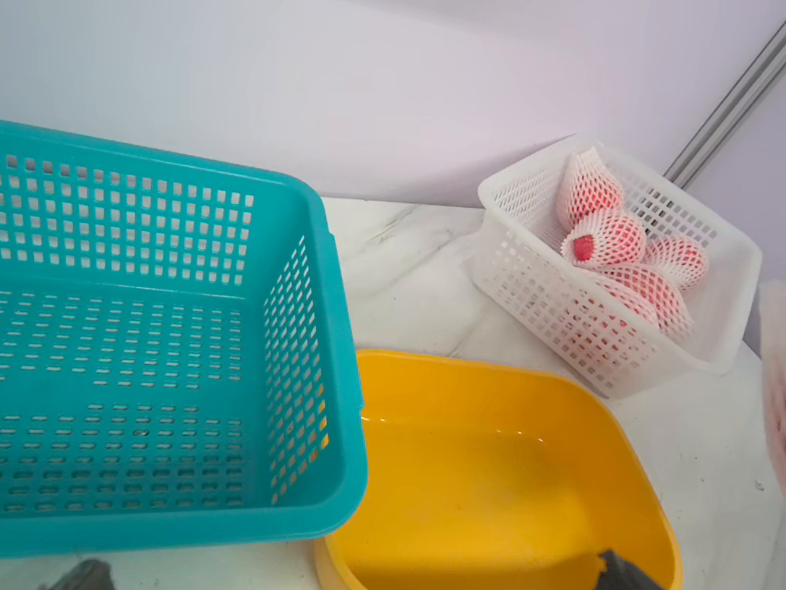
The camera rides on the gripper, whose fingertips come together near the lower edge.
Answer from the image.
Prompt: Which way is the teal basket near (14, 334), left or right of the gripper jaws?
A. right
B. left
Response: B.

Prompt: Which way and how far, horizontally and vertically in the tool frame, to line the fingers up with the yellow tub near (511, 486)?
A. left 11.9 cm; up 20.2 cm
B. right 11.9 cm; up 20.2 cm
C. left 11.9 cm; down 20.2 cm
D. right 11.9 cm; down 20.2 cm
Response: D.

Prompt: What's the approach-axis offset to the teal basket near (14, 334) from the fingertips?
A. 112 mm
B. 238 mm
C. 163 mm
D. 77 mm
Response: B.

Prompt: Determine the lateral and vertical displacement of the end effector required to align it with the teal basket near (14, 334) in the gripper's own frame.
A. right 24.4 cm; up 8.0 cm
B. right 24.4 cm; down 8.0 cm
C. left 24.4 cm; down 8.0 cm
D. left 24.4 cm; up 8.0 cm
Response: C.

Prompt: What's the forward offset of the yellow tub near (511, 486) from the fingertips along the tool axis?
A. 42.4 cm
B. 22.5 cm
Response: B.

